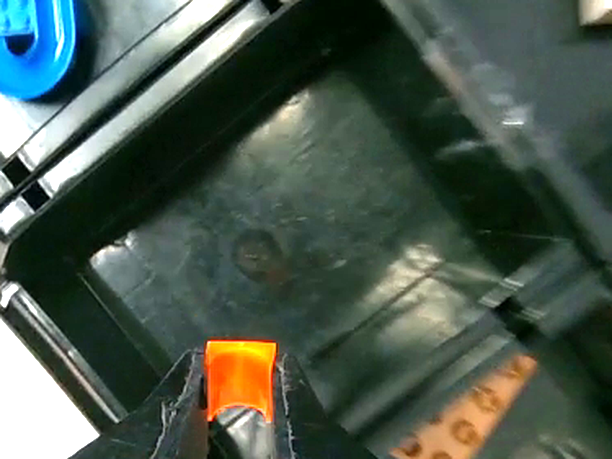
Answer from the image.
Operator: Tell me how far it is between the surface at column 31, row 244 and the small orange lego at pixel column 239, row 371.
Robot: around 4.1 in
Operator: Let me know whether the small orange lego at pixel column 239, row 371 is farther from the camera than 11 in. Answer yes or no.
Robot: no
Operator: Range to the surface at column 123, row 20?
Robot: around 10.3 in
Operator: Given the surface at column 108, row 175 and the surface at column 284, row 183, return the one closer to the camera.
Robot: the surface at column 108, row 175
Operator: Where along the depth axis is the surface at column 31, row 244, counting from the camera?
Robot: around 8.1 in
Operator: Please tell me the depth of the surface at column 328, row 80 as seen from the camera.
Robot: around 10.4 in
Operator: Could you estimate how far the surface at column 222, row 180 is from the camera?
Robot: around 10.4 in
